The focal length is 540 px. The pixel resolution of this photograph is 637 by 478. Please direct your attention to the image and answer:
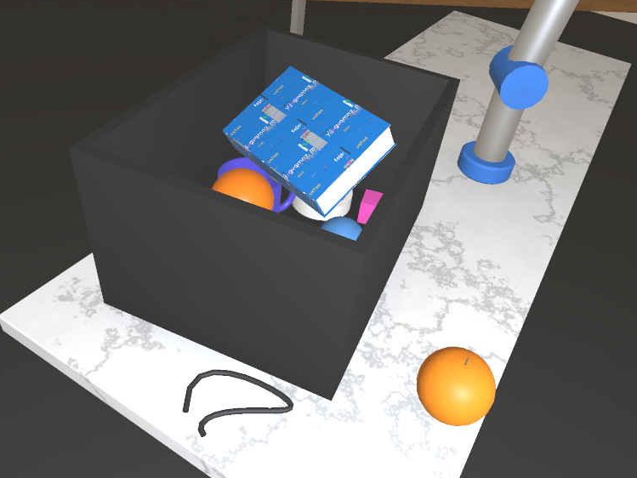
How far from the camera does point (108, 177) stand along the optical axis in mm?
517

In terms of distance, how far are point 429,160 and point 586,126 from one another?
2.097 feet

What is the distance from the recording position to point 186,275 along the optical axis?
1.835 feet

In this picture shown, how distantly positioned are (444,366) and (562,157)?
672 mm

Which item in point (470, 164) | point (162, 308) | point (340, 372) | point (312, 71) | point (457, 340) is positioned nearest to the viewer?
point (340, 372)

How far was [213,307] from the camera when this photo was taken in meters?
0.574

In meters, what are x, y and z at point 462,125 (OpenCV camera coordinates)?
(0.294, -0.232, 1.105)

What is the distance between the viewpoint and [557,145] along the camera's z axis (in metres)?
1.088

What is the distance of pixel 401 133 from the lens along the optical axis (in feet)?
2.630

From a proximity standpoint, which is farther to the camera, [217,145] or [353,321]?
[217,145]

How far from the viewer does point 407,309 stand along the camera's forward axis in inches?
27.77

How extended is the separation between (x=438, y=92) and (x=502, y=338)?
341mm

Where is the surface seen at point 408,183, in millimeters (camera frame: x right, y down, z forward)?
(95, -59, 570)

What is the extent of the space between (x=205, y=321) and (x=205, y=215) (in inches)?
5.97

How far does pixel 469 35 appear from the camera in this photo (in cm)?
151.0

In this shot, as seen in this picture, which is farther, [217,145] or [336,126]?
[217,145]

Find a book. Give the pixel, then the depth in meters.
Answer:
[310,139], 0.601 meters

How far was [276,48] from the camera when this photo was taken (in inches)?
31.59
